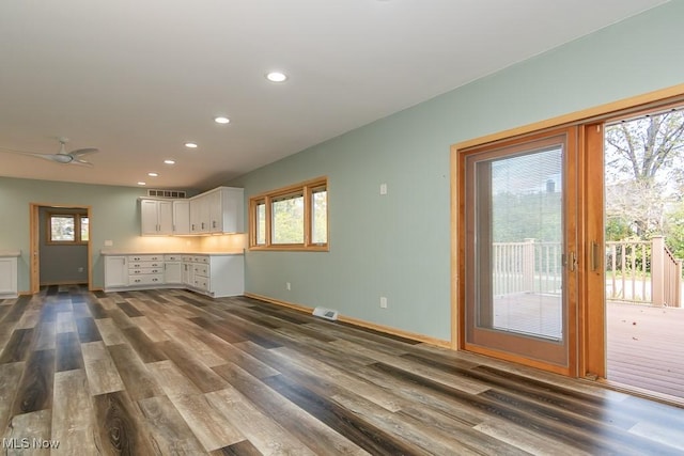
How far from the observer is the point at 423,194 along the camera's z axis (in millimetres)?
3822

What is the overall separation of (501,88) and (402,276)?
2035mm

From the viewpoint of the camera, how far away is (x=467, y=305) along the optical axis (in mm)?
3484

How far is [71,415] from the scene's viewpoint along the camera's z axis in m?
2.21

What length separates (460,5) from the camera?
2.29 metres

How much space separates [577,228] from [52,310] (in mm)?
7130

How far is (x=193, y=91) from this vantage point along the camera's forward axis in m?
3.49

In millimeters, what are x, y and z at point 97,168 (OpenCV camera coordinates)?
(-4418, -1083, 6789)

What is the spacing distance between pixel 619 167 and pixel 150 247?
9764mm

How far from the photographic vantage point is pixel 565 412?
2195mm

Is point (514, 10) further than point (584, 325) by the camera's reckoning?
No

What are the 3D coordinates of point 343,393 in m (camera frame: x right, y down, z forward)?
(0.01, 1.12, 2.53)

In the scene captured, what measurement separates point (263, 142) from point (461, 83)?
291 cm

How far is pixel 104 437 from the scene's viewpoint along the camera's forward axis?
77.3 inches

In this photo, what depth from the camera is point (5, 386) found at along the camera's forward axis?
2697mm

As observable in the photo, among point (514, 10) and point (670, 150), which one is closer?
point (514, 10)

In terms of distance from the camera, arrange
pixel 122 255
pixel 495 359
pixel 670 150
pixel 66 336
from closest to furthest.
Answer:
pixel 495 359 < pixel 66 336 < pixel 670 150 < pixel 122 255

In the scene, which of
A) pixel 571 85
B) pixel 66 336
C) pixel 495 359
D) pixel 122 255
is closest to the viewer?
pixel 571 85

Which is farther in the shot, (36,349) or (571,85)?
(36,349)

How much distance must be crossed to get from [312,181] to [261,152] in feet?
3.35

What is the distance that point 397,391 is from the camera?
2.54 meters

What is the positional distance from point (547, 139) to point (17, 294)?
9571 millimetres

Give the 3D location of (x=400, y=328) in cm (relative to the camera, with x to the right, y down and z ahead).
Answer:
(63, 109, 407)
